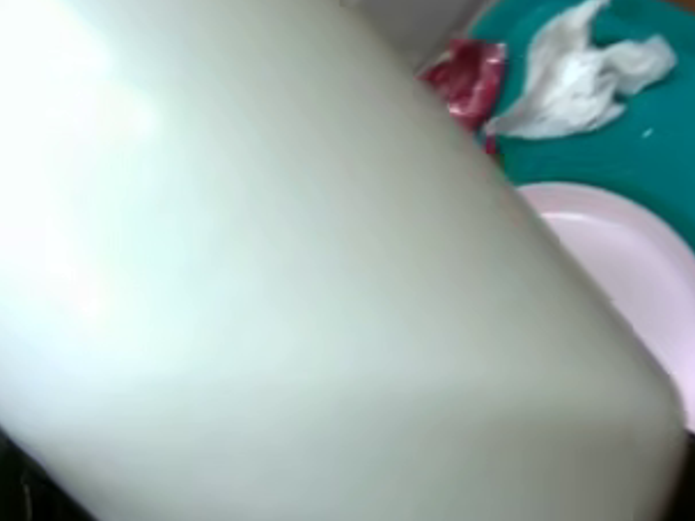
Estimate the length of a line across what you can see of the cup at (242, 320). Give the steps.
Real size ≈ 5.7 cm
Edge pixels: (58, 478), (463, 133)
Apparent size = sqrt((463 - 58)^2 + (478 - 133)^2) = 532 px
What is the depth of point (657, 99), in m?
0.424
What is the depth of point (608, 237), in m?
0.395
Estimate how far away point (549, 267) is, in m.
0.081
